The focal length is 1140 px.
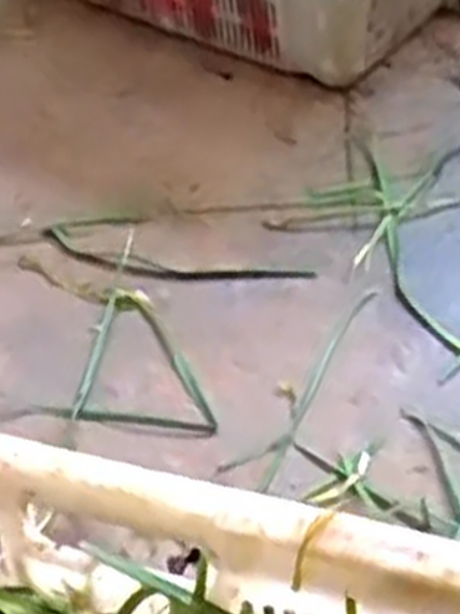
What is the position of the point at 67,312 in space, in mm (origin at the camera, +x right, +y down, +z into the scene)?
(-165, 5, 1158)

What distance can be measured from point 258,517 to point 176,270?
2.154 ft

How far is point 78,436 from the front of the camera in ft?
3.44

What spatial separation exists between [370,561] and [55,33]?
1.12 m

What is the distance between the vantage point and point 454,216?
1251mm

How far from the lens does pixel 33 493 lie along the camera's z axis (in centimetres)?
58.4

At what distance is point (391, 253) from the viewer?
3.923ft

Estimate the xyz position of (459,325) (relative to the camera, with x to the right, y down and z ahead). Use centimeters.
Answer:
(22.4, 1.7, 112.7)

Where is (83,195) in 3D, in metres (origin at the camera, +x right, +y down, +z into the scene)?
(-0.168, -0.128, 1.300)

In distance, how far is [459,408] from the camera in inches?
41.39

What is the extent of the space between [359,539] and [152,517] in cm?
10.1

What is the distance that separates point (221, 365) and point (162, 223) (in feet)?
0.69

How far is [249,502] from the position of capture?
0.55 meters

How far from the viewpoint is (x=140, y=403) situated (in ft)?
3.50

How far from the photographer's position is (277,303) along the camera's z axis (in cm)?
115.1

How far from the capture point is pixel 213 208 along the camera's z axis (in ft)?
4.17

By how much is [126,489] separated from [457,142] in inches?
35.18

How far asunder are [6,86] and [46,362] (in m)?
0.48
